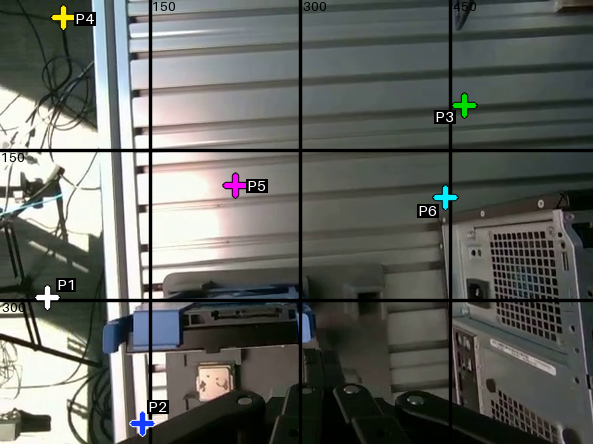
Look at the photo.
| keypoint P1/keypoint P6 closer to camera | Keypoint P6 |
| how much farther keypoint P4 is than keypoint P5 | 82.8 cm |
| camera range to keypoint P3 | 38.3 cm |
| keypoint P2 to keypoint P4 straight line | 137.3 cm |
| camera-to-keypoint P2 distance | 35.7 cm |
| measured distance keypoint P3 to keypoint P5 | 25.3 cm |
